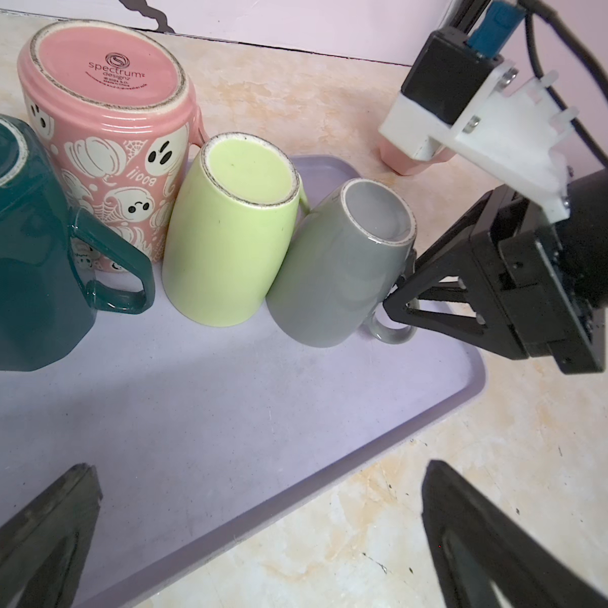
Figure out the length of the light green mug @ column 229, row 237. 11.9 cm.
What does the light green mug @ column 229, row 237 measure across? 7.1 cm.
Now find how far the grey mug @ column 339, row 273 is from the light green mug @ column 229, row 237. 6.9 cm.
Camera-to-lavender tray range? 20.9 cm.
